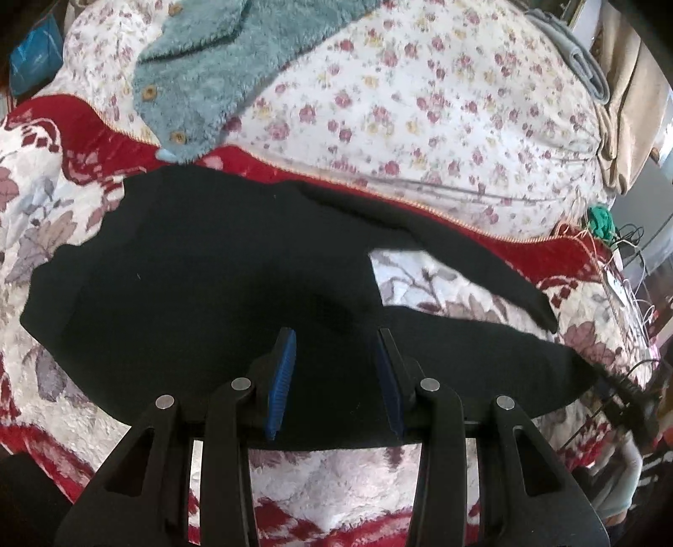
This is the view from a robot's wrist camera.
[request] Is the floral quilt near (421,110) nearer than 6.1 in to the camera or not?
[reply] nope
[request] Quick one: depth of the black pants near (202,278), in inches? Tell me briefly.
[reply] The black pants near (202,278) lies at roughly 7 in from the camera.
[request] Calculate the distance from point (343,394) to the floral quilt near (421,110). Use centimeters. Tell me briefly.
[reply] Point (343,394) and the floral quilt near (421,110) sit about 43 cm from each other.
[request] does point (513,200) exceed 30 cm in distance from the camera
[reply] yep
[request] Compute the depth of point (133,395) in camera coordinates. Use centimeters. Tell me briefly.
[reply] From the viewpoint of this photo, point (133,395) is 12 cm away.
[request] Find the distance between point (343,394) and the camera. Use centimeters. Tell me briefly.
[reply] Along the camera's viewing axis, point (343,394) is 17 cm out.
